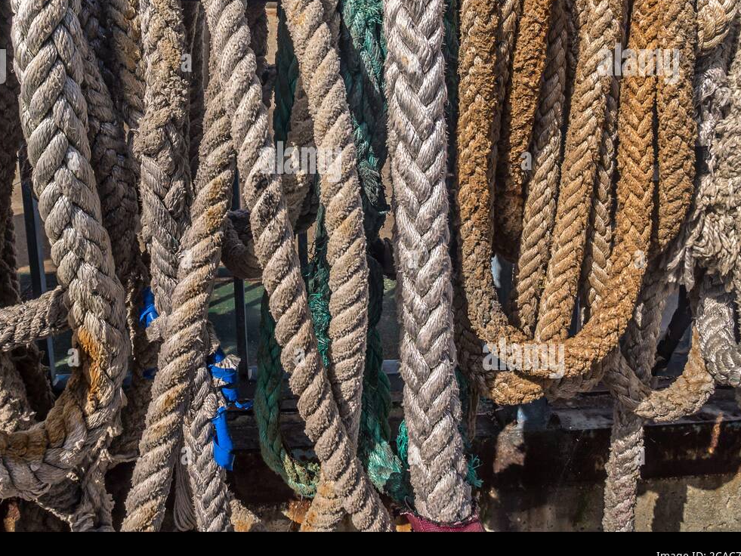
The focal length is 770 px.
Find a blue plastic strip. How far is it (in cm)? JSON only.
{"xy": [221, 416], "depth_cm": 103.2}
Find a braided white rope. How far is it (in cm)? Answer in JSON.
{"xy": [418, 190], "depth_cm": 90.9}
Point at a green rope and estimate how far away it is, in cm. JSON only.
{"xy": [372, 161], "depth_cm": 98.6}
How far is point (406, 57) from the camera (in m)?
0.902
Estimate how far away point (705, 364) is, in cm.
120.2
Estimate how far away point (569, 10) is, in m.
1.046
